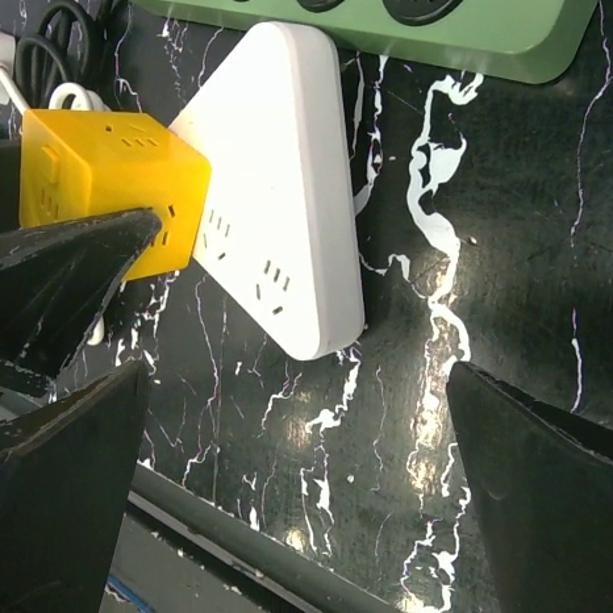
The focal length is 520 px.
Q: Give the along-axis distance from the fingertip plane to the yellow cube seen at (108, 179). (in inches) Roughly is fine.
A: 3
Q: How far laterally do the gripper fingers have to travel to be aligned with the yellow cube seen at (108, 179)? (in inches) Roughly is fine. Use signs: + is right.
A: -3
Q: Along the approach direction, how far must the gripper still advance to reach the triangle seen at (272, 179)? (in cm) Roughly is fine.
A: 9
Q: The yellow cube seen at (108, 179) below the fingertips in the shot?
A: no
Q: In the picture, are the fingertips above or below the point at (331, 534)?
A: above
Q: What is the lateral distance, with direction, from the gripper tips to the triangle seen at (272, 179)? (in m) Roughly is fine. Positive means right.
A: -0.01
